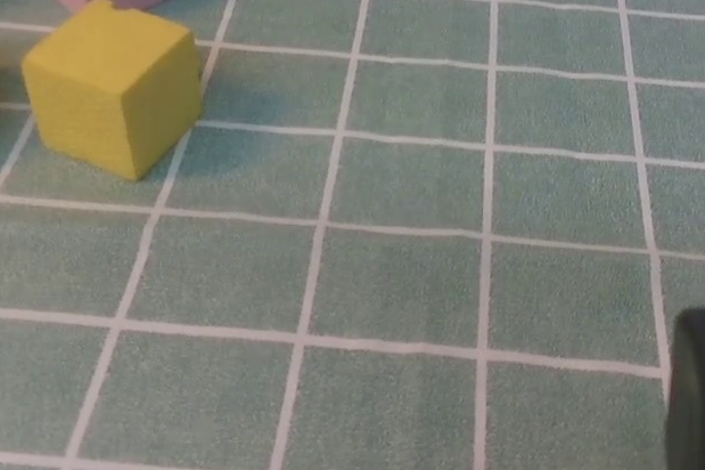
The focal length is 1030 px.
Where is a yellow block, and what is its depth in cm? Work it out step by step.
Pixel: (108, 72)
Edge pixels: (28, 53), (197, 118)
Span in pixels = √((197 - 28)² + (118 - 53)²) = 181 px
Actual span ≈ 5.3 cm
Depth = focal length × actual span / span in pixels = 1030 × 5.3 / 181 = 30.2 cm
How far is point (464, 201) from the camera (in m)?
0.310
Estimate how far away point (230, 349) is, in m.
0.268
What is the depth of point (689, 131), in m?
0.338
